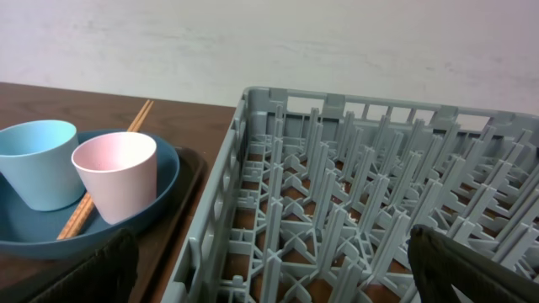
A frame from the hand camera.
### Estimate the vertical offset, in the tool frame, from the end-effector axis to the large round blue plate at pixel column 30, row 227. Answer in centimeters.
down: 12.2

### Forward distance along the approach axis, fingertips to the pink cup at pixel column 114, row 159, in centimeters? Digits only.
20.1

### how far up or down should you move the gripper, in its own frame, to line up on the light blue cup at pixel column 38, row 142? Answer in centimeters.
down: 5.0

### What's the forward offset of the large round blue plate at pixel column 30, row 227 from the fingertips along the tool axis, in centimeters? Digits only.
15.2

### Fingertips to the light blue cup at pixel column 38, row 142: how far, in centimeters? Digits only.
34.2

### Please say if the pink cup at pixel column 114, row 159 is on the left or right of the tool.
left

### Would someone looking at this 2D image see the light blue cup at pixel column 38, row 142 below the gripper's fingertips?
no

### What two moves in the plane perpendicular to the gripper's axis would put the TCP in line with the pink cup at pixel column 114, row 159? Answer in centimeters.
left: 17.2 and down: 6.5

